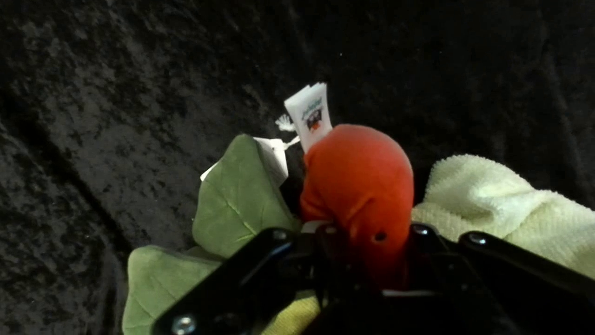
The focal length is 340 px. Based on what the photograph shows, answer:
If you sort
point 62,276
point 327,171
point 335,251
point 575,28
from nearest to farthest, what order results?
point 335,251
point 327,171
point 575,28
point 62,276

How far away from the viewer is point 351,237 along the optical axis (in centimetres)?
12.5

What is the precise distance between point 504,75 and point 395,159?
9.5 centimetres

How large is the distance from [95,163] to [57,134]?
0.110 feet

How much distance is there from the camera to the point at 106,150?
220mm

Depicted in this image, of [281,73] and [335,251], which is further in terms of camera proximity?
[281,73]

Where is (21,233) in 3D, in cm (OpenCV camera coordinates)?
(-19.3, 4.4, 23.7)

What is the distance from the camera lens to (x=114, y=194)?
8.72 inches

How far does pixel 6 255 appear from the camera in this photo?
24.0 centimetres

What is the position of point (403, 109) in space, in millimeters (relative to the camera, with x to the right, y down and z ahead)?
(57, -33, 188)

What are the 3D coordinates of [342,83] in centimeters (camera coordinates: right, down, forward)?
(2.4, -4.8, 19.2)

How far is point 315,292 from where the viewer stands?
11.6 centimetres

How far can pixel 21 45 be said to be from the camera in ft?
0.739

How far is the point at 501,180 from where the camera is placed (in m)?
0.164

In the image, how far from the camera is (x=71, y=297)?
0.765ft

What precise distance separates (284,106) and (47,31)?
0.164m

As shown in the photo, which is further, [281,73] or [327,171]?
[281,73]

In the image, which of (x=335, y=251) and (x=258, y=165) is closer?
(x=335, y=251)

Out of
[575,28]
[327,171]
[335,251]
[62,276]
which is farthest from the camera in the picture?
[62,276]

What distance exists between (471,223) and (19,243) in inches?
11.27

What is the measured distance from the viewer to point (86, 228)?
22.8 cm

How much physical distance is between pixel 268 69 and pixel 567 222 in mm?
165

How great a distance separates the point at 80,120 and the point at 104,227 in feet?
0.234
